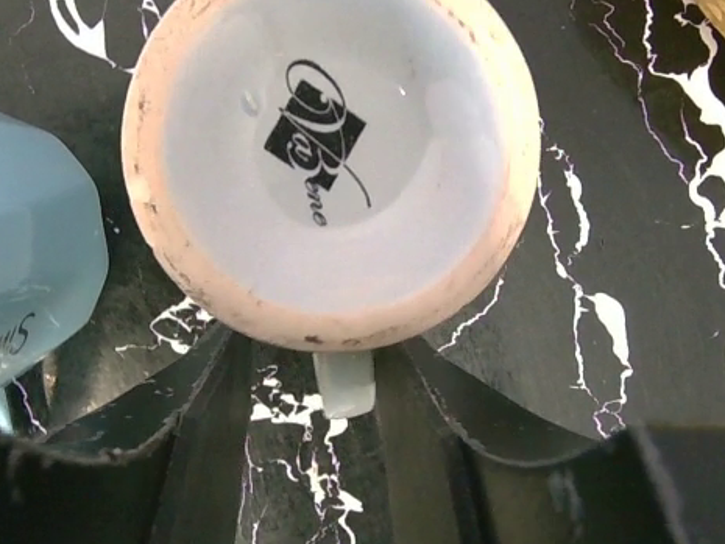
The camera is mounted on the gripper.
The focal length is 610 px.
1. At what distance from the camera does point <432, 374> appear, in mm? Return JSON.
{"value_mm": 102}
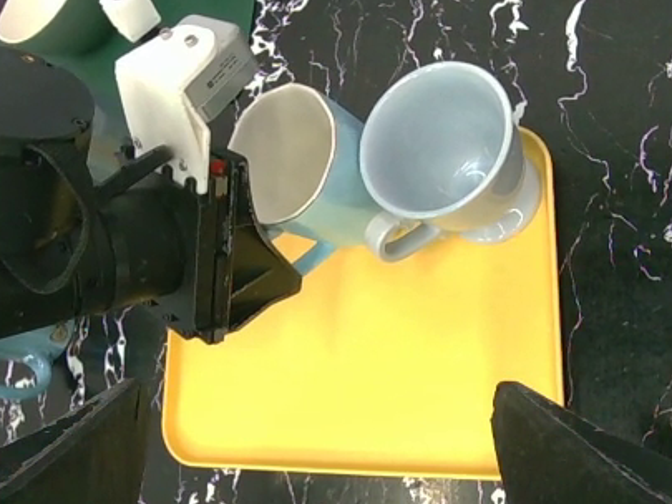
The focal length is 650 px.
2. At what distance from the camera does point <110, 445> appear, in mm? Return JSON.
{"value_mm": 119}
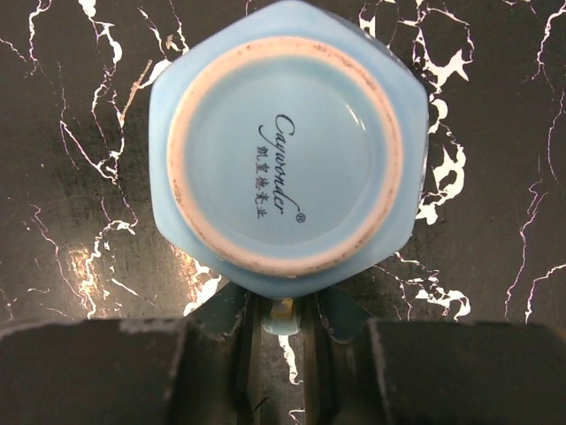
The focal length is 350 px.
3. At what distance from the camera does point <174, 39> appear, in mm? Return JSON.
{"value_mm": 169}
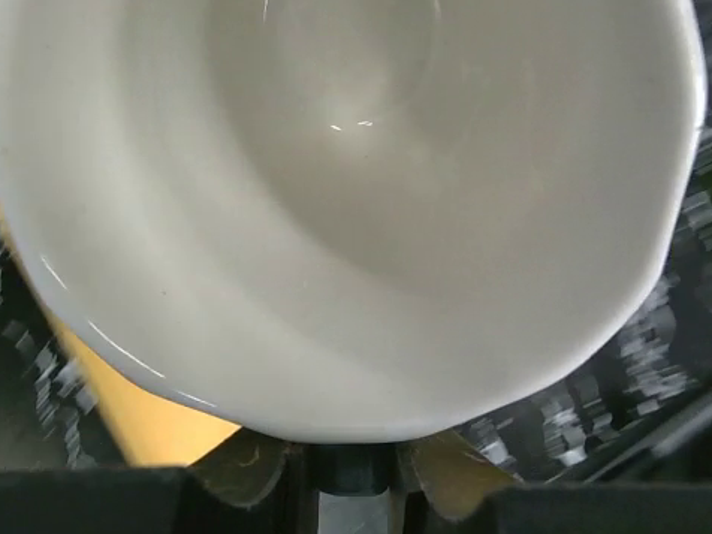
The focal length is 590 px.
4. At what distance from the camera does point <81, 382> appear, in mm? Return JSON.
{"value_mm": 304}
